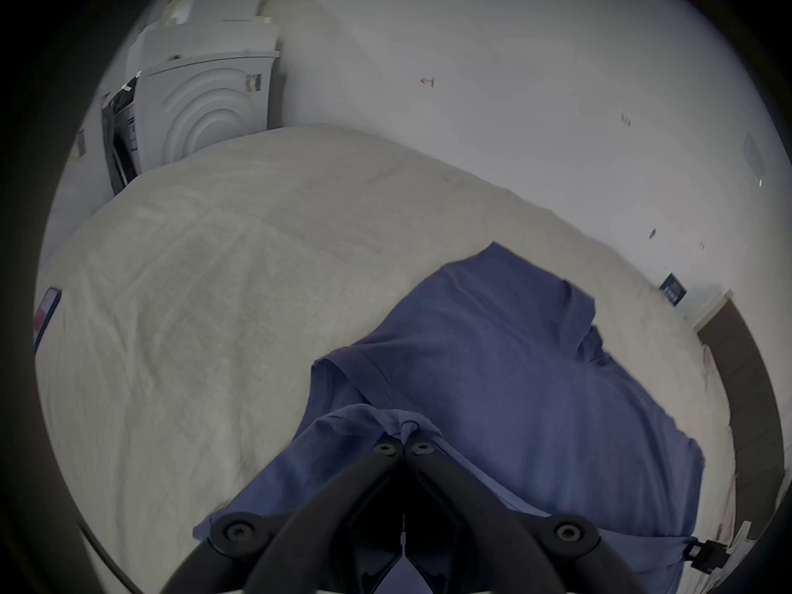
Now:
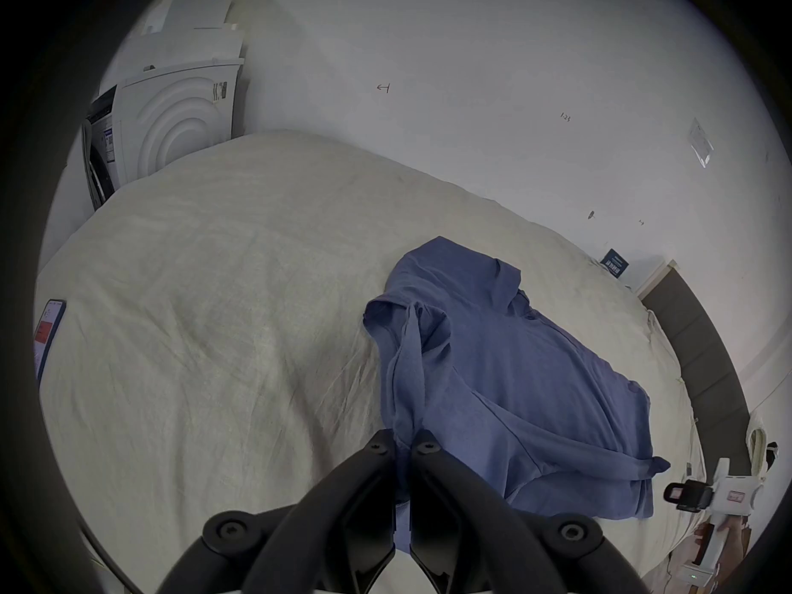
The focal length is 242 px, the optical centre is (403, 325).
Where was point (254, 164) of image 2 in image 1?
[276, 154]
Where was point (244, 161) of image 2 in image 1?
[267, 151]
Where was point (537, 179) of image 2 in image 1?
[597, 189]
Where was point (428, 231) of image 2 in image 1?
[477, 237]
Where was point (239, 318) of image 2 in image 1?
[198, 340]
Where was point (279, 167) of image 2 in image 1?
[303, 158]
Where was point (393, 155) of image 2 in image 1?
[438, 154]
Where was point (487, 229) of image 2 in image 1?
[546, 241]
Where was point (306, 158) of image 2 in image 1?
[337, 151]
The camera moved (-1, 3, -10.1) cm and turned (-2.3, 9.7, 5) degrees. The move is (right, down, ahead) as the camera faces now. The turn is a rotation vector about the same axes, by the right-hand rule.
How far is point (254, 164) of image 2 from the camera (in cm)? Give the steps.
In image 1: (276, 154)
Lens distortion: too large to triangulate
Estimated depth: about 42.1 cm
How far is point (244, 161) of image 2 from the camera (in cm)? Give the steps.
In image 1: (267, 151)
Lens distortion: too large to triangulate
Estimated depth: about 42.3 cm
